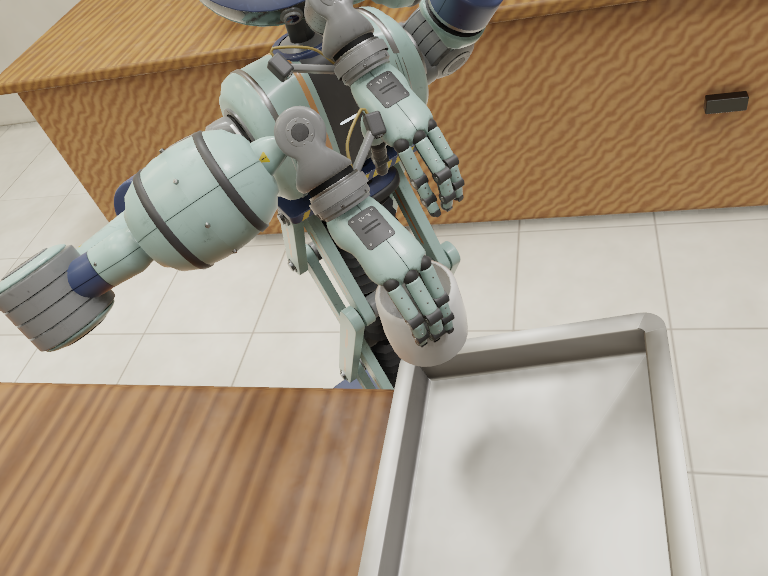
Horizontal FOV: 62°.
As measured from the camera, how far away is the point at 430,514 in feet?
2.593

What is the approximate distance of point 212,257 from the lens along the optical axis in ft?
2.091

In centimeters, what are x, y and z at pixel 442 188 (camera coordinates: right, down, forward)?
(6.5, -11.1, 71.5)

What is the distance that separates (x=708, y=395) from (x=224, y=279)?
1892 mm

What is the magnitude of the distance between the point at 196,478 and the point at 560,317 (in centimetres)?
155.8

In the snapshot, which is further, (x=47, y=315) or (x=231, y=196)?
(x=47, y=315)

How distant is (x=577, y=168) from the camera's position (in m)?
2.329

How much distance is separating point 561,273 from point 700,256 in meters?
0.472

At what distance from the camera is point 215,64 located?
227.8cm

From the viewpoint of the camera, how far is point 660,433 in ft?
2.234

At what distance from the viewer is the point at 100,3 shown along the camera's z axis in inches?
112.13

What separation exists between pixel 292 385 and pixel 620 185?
4.574 ft

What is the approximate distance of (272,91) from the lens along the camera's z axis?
915 mm

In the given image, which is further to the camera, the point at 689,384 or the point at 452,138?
the point at 452,138

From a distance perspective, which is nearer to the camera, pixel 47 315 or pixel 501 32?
pixel 47 315

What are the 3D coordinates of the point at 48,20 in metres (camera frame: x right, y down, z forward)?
(-1.967, -1.568, 3.761)

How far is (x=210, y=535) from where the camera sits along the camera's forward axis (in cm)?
85.5

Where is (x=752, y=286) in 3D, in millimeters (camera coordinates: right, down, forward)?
(1208, -5, 2102)

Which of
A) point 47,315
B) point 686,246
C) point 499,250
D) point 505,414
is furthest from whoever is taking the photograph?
point 499,250

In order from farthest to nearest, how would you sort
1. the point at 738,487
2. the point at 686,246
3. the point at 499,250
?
the point at 499,250 → the point at 686,246 → the point at 738,487

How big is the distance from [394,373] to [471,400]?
2.118ft

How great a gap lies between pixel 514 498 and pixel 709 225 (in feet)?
6.348

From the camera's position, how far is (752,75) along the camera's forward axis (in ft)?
6.457
